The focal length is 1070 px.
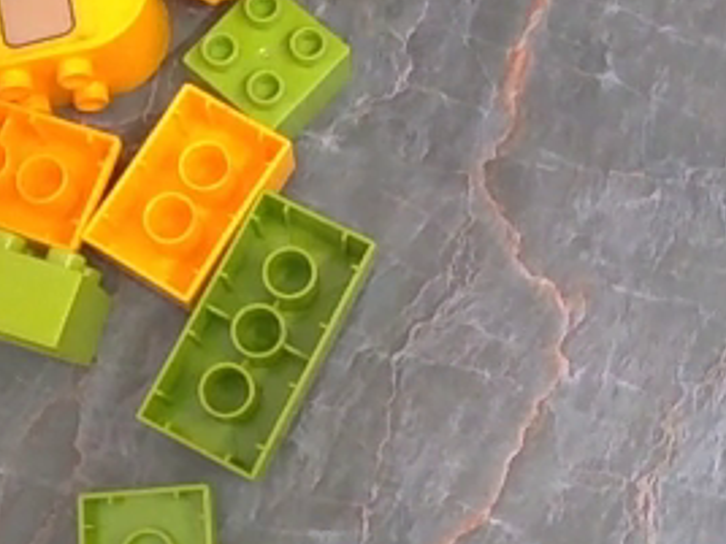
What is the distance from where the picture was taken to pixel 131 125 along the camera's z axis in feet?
0.95

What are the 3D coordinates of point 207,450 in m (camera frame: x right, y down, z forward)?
(-0.037, 0.043, 0.255)

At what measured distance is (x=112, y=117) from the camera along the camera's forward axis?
0.29 meters

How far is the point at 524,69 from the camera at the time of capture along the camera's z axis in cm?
29.3

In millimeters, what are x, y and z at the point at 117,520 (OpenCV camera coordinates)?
(-59, 60, 256)

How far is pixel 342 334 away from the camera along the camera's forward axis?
27.6cm

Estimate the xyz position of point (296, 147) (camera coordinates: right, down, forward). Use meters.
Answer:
(-0.018, -0.034, 0.288)

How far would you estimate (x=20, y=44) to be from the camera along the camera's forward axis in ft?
0.86

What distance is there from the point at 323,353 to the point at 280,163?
0.164 feet

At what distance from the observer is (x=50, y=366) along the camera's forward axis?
275 millimetres

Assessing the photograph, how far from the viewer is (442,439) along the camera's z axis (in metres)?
0.27

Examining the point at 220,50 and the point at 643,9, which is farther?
the point at 643,9

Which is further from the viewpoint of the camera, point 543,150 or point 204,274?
point 543,150

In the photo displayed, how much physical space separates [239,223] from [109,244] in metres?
0.03

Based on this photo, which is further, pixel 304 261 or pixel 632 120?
pixel 632 120

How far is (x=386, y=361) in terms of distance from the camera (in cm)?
27.5

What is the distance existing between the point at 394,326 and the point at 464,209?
3.7cm

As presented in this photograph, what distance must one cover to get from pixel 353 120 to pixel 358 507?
0.336 ft

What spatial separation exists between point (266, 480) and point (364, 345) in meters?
0.04

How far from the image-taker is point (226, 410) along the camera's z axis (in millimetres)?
256

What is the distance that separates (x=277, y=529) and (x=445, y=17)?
14.5cm
